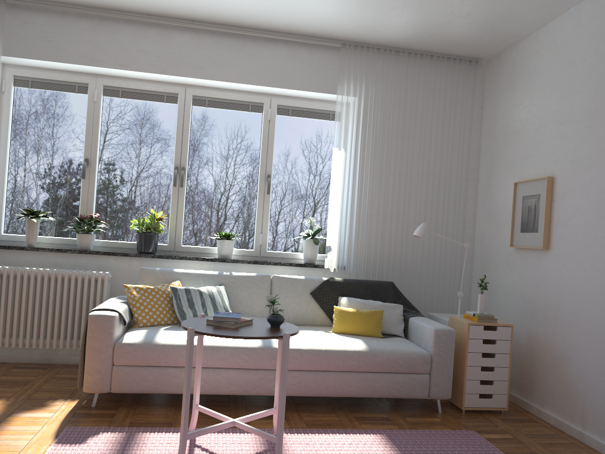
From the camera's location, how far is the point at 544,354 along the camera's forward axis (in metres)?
3.74

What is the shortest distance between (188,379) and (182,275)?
1706mm

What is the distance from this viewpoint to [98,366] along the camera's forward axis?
3239 millimetres

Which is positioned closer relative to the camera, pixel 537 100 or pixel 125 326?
pixel 125 326

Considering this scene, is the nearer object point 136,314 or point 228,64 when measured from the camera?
point 136,314

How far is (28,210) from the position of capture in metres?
4.19

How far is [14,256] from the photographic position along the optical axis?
4218 mm

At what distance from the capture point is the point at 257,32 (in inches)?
175

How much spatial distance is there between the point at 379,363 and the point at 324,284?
94 cm

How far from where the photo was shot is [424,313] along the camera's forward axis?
15.4ft

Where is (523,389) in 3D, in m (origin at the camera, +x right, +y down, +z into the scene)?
(1.67, 1.16, 3.95)

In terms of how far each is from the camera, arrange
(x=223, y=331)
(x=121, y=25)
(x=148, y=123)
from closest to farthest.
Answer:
(x=223, y=331) → (x=121, y=25) → (x=148, y=123)

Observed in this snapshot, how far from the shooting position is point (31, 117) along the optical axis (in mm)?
4473

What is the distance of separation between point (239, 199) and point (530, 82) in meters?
2.61

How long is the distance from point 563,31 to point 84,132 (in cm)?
390

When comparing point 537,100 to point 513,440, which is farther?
point 537,100

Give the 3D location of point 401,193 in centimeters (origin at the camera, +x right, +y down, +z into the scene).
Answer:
(89, -39, 469)

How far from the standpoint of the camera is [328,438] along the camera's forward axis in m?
3.02

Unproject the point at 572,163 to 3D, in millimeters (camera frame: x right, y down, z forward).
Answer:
(1847, -498, 3588)

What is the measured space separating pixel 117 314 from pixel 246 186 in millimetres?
1860

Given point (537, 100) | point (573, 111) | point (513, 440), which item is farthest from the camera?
point (537, 100)

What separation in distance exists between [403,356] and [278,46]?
9.21 ft

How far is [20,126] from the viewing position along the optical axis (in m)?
4.46
